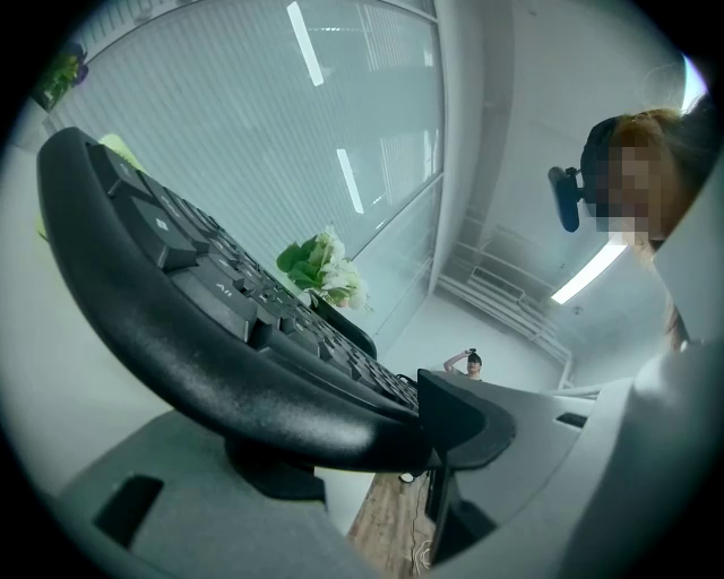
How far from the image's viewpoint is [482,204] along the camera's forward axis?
1588mm

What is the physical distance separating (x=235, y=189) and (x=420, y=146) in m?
0.935

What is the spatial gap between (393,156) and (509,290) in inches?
96.15

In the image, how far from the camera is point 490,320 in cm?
220.7

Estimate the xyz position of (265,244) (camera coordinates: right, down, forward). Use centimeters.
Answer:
(-31.6, -14.4, 49.5)

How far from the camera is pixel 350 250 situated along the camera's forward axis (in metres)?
0.793

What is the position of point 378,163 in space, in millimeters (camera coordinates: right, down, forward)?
(64, -547, 639)

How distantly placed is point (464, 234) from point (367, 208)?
6.231 ft

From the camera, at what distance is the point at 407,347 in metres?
2.279

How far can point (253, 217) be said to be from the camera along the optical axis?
0.426 metres

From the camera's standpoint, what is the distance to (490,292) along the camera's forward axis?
209.7 cm

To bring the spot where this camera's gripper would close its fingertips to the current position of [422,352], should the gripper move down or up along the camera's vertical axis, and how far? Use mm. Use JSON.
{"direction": "down", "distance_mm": 816}

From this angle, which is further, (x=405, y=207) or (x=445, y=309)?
(x=445, y=309)

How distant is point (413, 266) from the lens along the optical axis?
1438mm

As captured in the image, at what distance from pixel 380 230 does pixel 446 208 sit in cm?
85.8

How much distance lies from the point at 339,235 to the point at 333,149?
332 mm

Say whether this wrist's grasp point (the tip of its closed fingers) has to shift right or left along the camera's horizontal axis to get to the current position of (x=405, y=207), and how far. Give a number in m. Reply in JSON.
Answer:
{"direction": "right", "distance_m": 0.239}

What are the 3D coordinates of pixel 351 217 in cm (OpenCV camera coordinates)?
(-5.3, -30.9, 69.8)

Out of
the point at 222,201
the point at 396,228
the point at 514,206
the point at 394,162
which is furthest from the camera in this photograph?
the point at 514,206

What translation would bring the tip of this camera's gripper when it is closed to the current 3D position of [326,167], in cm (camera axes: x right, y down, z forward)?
(-13.4, -46.6, 39.0)

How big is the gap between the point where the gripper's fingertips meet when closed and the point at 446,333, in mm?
2534

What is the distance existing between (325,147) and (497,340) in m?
2.859

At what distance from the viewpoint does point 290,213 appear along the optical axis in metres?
0.502

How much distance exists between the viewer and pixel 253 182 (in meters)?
0.373

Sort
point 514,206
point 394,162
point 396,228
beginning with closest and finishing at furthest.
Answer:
1. point 394,162
2. point 396,228
3. point 514,206

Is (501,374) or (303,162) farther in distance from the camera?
(501,374)

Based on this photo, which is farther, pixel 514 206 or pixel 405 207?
pixel 514 206
